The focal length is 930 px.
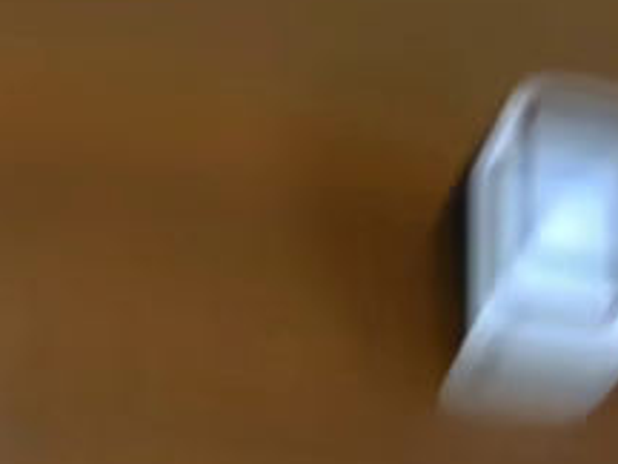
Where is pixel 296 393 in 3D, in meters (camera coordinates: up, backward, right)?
(-0.079, -0.453, -0.007)

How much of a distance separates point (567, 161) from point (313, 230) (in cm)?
13.2

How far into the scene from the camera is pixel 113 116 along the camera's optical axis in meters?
0.520

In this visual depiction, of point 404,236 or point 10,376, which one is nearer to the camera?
point 10,376

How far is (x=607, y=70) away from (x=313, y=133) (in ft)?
0.566

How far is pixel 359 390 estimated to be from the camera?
464mm

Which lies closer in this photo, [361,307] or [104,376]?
[104,376]

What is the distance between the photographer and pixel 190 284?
472 millimetres

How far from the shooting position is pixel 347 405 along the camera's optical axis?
18.01 inches

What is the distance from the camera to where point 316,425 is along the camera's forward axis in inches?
17.56

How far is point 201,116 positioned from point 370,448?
8.31 inches

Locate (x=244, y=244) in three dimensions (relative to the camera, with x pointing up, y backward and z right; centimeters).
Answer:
(-0.7, -49.6, -3.5)

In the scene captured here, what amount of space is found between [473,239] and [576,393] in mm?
101

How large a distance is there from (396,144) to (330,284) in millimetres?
109

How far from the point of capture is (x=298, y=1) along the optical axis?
524 millimetres

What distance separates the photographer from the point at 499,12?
535mm

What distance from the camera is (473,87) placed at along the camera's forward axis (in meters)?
0.578

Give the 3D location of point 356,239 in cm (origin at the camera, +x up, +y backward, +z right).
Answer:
(-0.5, -51.9, 2.4)

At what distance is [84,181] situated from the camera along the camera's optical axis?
1.614 ft

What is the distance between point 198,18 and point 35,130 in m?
0.110

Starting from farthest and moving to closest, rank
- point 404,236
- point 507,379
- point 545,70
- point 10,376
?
point 545,70 → point 404,236 → point 507,379 → point 10,376

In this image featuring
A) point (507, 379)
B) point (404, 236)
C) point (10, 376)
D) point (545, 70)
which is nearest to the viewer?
point (10, 376)

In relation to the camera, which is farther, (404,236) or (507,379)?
(404,236)
